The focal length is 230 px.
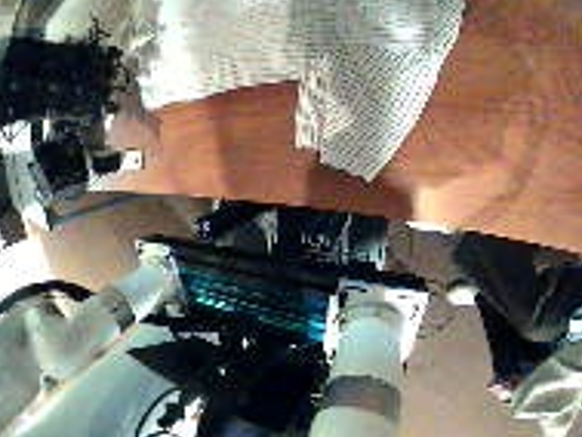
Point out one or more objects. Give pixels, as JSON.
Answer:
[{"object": "wooden table", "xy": [549, 136]}]

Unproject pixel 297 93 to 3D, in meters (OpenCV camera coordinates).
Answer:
(0.007, -0.129, 0.225)

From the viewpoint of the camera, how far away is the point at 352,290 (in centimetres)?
32.0

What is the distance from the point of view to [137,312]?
37.3 centimetres

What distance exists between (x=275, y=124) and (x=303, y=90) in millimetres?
49

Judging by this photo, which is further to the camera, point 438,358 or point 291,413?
point 438,358

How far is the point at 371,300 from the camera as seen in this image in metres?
0.312

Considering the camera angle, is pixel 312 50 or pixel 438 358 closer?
pixel 312 50

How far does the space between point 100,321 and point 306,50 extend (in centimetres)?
50.3

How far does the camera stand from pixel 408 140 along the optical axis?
0.201 metres

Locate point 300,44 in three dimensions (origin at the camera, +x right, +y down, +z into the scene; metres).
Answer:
(0.011, -0.170, 0.197)

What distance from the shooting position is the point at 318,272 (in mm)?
345

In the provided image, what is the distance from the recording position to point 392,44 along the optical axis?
0.171 m

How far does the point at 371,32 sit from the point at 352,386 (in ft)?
1.138

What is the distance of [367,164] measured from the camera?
0.217 m

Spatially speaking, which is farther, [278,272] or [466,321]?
[466,321]

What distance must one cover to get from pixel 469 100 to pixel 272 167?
8.35 inches

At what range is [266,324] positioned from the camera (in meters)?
0.413
